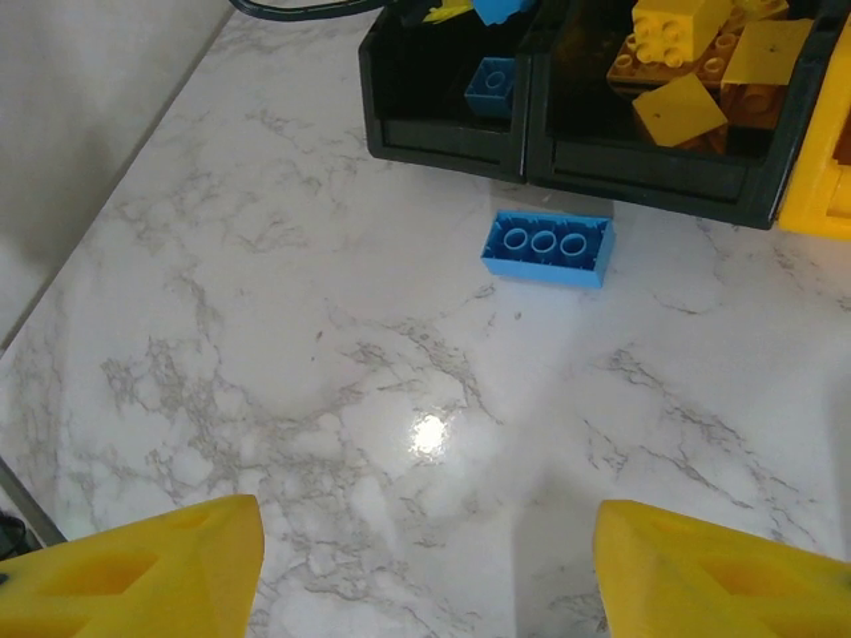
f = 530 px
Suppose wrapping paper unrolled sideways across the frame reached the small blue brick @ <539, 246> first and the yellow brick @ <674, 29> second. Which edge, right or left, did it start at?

left

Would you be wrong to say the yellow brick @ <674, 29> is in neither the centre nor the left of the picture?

no

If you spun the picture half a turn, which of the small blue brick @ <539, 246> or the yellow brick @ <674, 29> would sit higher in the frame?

the small blue brick

